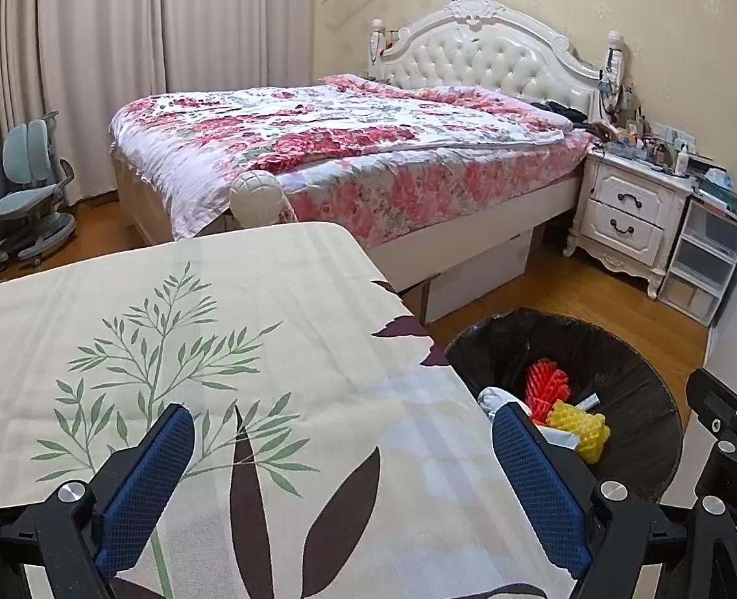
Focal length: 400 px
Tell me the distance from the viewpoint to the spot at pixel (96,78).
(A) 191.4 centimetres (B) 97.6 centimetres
(A) 191.4 centimetres
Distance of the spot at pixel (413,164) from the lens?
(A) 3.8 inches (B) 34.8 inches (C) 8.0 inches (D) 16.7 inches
(B) 34.8 inches
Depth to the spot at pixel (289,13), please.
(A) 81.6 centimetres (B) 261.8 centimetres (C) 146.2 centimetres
(B) 261.8 centimetres
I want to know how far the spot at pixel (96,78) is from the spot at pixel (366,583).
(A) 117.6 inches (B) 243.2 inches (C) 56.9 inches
(A) 117.6 inches
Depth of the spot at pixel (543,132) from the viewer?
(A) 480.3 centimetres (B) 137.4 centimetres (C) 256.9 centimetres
(B) 137.4 centimetres
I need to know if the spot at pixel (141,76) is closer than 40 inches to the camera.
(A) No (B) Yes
(A) No
